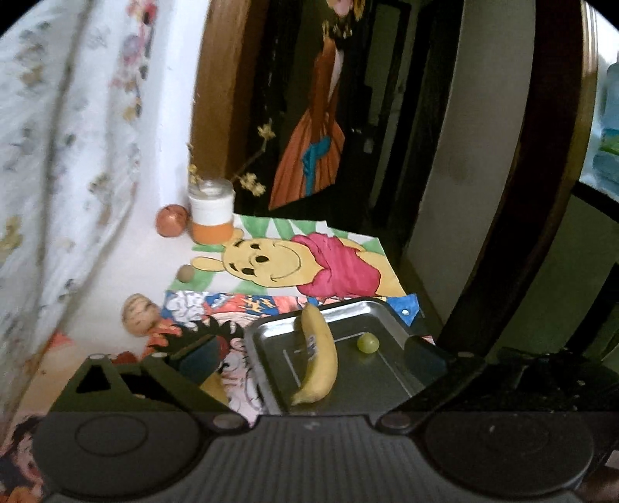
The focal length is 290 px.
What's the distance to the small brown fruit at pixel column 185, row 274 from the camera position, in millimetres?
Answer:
406 mm from the camera.
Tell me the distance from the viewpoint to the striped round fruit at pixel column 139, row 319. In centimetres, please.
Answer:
The depth is 28.4 cm.
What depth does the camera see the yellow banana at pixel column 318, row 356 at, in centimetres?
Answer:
I'd estimate 29.6 cm.
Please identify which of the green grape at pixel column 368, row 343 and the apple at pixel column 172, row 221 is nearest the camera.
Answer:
The green grape, it seems.
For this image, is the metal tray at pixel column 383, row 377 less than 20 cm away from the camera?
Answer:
No
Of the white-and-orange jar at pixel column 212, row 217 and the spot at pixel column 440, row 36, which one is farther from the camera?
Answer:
The more distant is the spot at pixel column 440, row 36.
